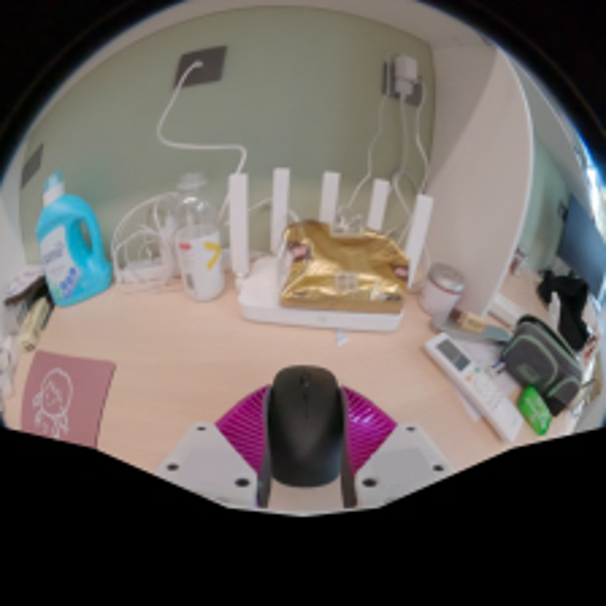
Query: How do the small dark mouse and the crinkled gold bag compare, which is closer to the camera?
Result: The small dark mouse
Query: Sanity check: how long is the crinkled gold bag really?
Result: 5.9 inches
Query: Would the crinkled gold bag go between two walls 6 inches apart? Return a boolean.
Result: True
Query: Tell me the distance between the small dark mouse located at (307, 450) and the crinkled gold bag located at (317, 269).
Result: 8.2 inches
